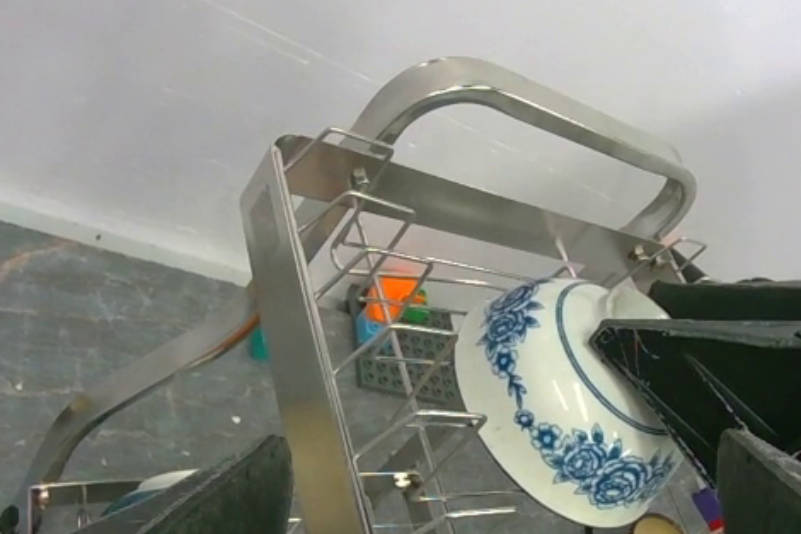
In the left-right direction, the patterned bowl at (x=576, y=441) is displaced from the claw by 28 mm to the right.
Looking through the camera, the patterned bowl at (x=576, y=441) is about 280 mm away.
